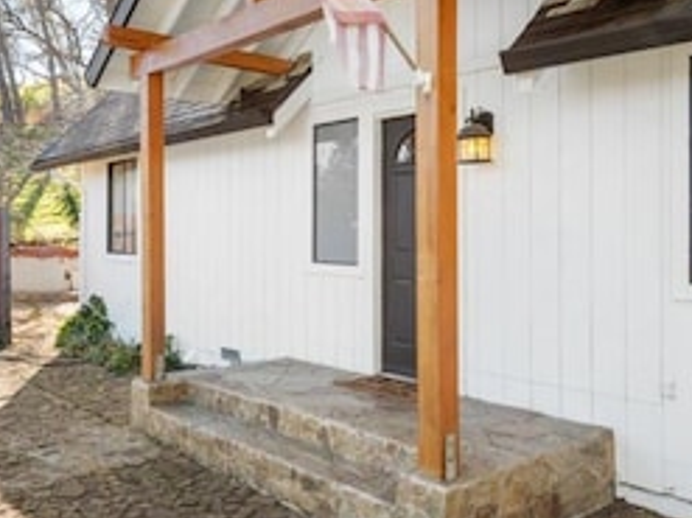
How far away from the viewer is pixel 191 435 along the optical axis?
5362mm

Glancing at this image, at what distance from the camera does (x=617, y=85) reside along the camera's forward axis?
4.48 meters

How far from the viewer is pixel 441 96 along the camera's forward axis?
11.8 feet

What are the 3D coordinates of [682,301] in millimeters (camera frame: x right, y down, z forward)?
(1895, 227, 4255)

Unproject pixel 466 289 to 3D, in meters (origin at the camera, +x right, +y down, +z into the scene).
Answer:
(0.86, 0.21, 5.39)

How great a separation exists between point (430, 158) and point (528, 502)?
6.33ft

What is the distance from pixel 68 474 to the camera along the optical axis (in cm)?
511

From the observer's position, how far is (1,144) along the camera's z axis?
63.4ft

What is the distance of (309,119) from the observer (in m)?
6.65

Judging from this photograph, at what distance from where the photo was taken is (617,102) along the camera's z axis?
4486mm

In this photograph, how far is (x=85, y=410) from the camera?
6.79 meters

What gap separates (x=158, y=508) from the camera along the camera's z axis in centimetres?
452

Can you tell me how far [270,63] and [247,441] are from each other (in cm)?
353

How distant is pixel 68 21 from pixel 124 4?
16.2 m

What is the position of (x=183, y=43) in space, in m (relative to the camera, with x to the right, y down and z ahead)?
(-1.27, -1.68, 5.49)

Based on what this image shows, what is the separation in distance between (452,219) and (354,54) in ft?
3.09

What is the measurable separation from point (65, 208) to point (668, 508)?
18.8 metres
